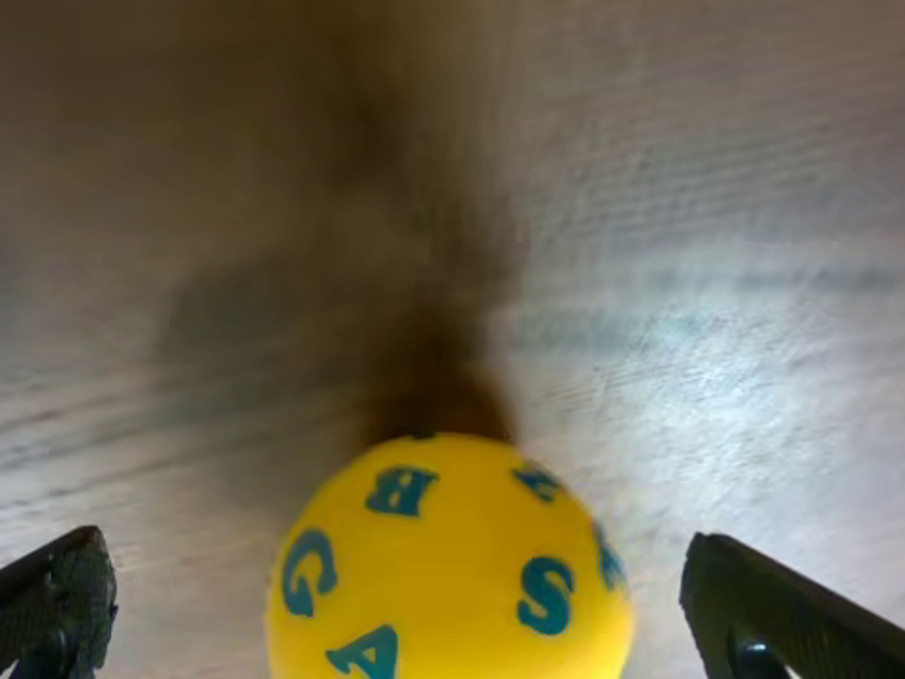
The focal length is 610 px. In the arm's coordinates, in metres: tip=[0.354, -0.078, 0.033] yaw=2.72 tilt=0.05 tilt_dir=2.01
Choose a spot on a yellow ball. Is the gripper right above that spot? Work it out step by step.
Yellow ball: pixel (451, 578)
Where the gripper would land: (404, 561)
Gap right in the image ≈ 0.006 m
Gap up in the image ≈ 0.003 m
Image right, in the arm's axes = (cos(yaw), sin(yaw)) = (cos(2.72), sin(2.72)) = (-0.912, 0.409)
Image up, in the arm's axes = (-sin(yaw), cos(yaw)) = (-0.409, -0.912)
Move = gap right × image right + gap up × image up = 0.006 × (-0.912, 0.409) + 0.003 × (-0.409, -0.912) = (-0.007, 0.000) m
New position = tip + move = (0.354, -0.078) + (-0.007, 0.000) = (0.347, -0.078) m
Distance to move = √((-0.007)² + 0.000²) = 0.007 m
Lined up (within 0.02 m)? 0.007 < 0.02, so yes
